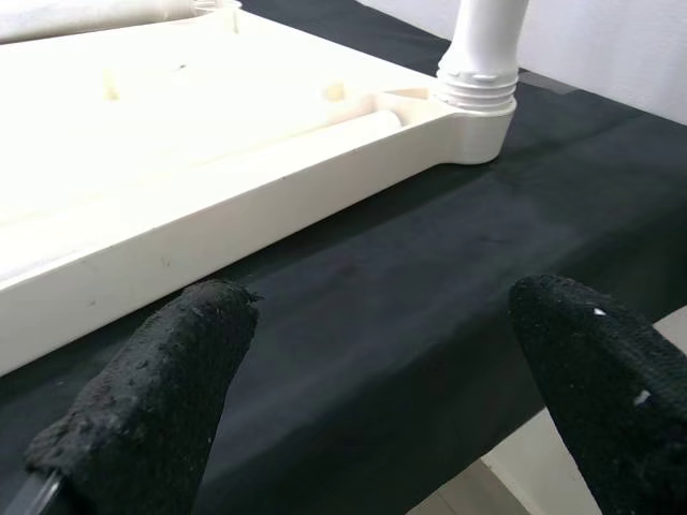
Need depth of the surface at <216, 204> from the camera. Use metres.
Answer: In camera coordinates, the surface at <216, 204> has a depth of 0.178m.
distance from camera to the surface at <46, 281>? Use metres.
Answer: By my estimate, the surface at <46, 281> is 0.145m from the camera.
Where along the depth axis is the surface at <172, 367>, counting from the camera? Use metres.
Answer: The distance from the camera to the surface at <172, 367> is 0.065m.
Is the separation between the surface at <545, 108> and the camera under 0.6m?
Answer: yes
